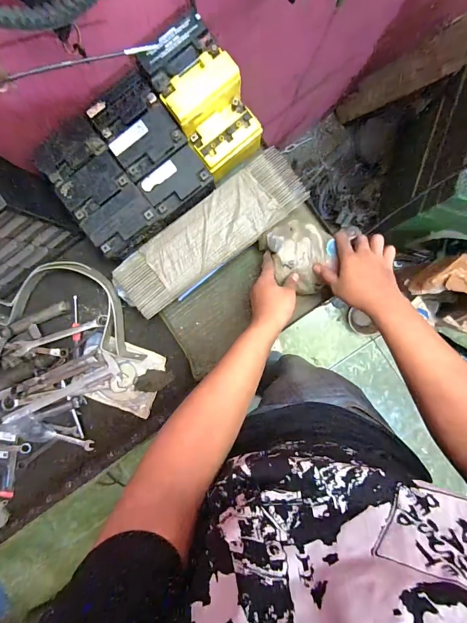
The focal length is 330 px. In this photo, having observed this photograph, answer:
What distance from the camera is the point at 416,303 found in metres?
0.969

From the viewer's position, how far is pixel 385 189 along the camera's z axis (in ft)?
4.132

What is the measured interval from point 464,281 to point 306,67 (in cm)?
72.7

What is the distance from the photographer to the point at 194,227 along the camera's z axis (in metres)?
0.548

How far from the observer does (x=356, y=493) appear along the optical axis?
0.293 metres

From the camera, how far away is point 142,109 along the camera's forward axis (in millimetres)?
520

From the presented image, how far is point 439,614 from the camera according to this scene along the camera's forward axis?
196 mm

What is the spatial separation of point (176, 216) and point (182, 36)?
0.260m

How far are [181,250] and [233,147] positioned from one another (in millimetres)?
192

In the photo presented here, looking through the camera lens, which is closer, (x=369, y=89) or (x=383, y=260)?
(x=383, y=260)

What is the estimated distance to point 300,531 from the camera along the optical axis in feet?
0.930

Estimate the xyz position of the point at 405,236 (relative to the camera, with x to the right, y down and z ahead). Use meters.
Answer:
(0.598, -0.262, 1.130)

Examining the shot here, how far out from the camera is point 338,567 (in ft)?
0.809

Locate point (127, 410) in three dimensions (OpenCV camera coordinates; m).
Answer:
(-0.204, 0.189, 0.636)

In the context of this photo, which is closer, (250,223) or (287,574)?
(287,574)

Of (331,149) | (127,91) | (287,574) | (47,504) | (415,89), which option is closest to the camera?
(287,574)

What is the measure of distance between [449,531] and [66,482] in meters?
0.636

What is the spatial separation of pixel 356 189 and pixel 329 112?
302 millimetres

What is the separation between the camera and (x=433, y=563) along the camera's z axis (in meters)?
0.226

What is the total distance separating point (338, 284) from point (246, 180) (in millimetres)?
229

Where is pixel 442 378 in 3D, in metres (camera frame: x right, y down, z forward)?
(0.256, 0.082, 0.402)

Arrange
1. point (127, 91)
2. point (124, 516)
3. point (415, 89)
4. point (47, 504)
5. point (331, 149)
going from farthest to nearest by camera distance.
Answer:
1. point (331, 149)
2. point (415, 89)
3. point (47, 504)
4. point (127, 91)
5. point (124, 516)

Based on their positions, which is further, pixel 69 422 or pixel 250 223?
pixel 69 422
